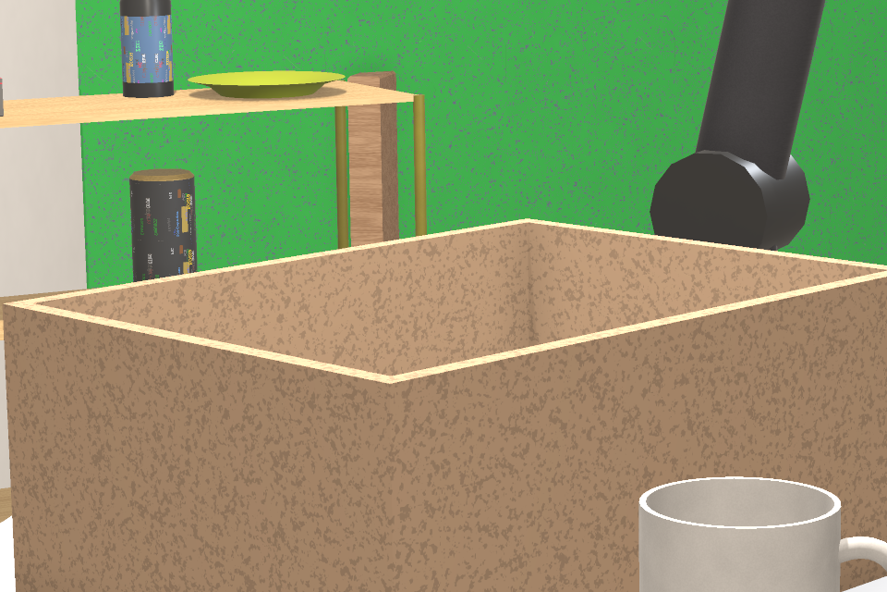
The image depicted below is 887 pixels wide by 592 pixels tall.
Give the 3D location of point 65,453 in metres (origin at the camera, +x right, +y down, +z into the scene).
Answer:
(-0.196, 0.082, 1.303)

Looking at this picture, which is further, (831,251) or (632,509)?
(831,251)

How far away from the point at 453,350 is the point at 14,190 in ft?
4.87

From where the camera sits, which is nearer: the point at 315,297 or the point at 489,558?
the point at 489,558

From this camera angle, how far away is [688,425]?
1.26 m

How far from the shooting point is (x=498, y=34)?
166.40 inches

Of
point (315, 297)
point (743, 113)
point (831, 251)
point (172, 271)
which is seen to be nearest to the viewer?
point (315, 297)

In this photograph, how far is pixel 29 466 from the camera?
1.33m

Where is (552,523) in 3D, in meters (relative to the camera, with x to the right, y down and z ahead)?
(0.052, 0.108, 1.201)

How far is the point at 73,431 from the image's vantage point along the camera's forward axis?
50.99 inches

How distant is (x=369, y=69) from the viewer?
13.549 ft

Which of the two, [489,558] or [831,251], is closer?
[489,558]

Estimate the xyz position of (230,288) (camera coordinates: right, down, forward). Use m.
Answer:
(-0.120, -0.004, 1.420)

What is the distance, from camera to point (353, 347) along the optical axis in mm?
1492

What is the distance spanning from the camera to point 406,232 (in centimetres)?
420.5

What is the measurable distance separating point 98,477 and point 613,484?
266 mm

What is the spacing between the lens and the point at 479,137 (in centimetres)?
424.0

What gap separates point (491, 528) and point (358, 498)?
0.231 feet

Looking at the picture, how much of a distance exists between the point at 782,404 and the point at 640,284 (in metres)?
0.22

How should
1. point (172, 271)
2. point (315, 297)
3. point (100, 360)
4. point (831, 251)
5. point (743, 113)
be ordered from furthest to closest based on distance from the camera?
point (831, 251) > point (172, 271) > point (743, 113) > point (315, 297) > point (100, 360)

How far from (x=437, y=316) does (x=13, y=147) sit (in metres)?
1.49

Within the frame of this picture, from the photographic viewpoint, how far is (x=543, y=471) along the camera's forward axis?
119.2 centimetres

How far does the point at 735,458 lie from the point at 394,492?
0.24m
